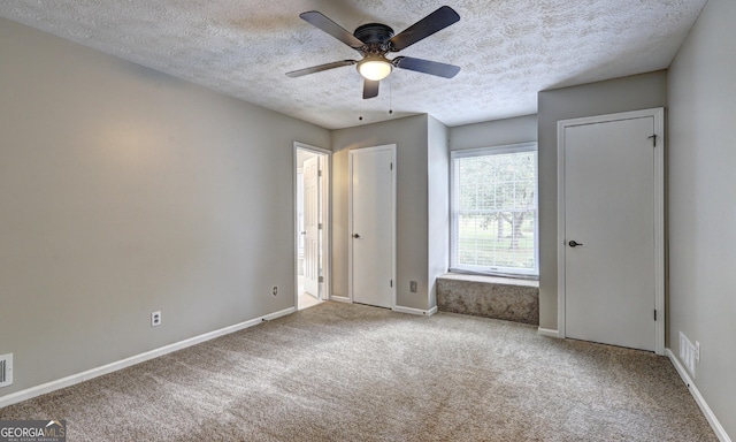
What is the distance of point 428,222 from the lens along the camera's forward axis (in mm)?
4281

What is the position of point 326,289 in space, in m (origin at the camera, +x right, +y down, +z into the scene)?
(-0.61, 0.99, 5.05)

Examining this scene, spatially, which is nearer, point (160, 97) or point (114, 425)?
point (114, 425)

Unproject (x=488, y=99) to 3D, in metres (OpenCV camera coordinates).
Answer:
(1.30, -1.31, 3.78)

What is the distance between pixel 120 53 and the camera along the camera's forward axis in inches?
106

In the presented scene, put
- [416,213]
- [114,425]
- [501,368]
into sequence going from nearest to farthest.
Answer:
[114,425] → [501,368] → [416,213]

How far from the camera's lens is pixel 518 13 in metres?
2.19

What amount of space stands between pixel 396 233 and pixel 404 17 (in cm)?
271

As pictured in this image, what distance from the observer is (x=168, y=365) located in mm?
2828

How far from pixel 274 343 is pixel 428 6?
301cm

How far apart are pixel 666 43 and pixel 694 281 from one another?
172 cm

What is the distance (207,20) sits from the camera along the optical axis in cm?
226

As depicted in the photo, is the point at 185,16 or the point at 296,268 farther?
the point at 296,268

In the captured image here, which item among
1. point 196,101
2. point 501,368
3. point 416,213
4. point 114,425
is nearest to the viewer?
point 114,425

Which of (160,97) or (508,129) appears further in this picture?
(508,129)

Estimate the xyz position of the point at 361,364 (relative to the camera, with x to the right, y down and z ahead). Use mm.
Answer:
(-52, 1170, 2852)

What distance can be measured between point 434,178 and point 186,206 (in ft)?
9.21

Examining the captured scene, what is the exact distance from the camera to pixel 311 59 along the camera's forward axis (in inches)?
112

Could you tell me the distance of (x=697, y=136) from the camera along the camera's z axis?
2.30 m

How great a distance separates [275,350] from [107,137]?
2.21 metres

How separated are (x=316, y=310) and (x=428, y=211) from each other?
1.90m

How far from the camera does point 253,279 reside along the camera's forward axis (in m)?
3.91

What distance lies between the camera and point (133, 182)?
286 cm
